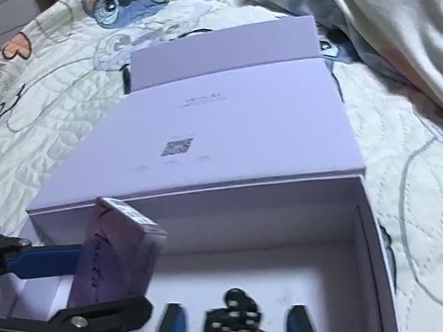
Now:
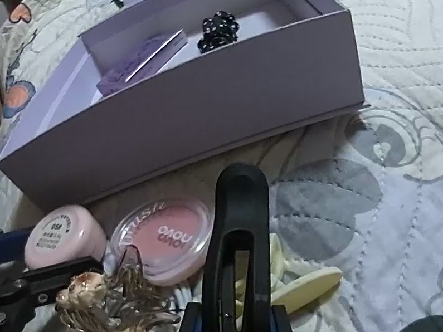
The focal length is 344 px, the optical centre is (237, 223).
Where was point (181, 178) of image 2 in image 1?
out of view
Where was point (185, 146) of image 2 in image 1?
out of view
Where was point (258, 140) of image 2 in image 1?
out of view
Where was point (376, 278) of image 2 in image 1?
out of view
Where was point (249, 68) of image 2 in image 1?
out of view
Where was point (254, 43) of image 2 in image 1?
out of view
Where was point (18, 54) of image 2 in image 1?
out of view
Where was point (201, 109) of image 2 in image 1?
out of view
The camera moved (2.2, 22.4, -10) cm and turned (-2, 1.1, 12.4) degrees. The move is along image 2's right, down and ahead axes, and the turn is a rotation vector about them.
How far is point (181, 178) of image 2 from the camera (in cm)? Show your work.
Same point in image 1: out of view, so can't triangulate
Estimated depth ≈ 19.5 cm
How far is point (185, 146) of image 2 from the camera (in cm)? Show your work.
Same point in image 1: out of view, so can't triangulate
Estimated depth ≈ 18.4 cm
